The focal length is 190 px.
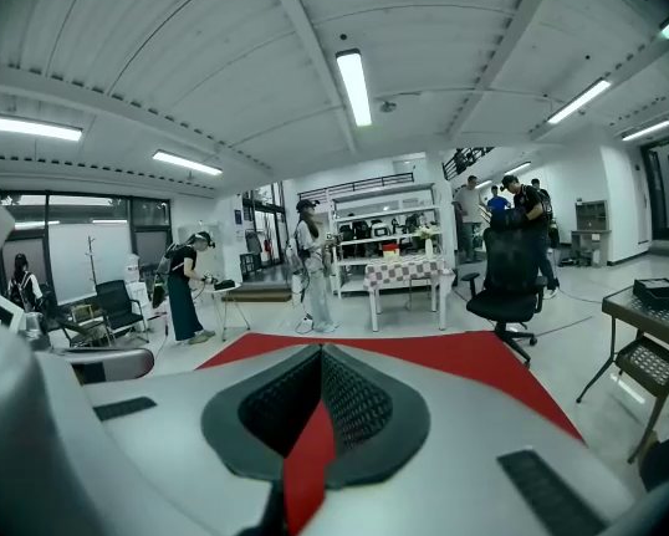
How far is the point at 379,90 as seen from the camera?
5.577ft

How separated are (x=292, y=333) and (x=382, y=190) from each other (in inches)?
100.94

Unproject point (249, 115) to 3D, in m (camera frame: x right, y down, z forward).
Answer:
(-1.078, -1.945, 1.823)

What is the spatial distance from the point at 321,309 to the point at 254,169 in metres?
2.89

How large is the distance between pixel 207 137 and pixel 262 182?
1826 millimetres

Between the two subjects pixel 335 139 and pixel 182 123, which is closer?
pixel 182 123

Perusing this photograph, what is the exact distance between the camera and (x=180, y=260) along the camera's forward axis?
1930 mm

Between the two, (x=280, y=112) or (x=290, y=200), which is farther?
(x=290, y=200)

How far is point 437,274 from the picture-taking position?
5.600ft

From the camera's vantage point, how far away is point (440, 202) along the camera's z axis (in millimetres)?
2919

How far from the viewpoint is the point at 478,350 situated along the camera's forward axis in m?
0.37

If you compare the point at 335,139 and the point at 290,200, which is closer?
the point at 335,139

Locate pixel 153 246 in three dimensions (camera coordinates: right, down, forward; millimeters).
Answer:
(-3724, -374, 2915)

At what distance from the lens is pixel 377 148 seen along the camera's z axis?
320.1 cm

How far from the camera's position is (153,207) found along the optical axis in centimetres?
288.0

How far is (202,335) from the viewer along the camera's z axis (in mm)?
2134

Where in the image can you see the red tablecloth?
(305, 465)

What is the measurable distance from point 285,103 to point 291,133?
0.72 meters
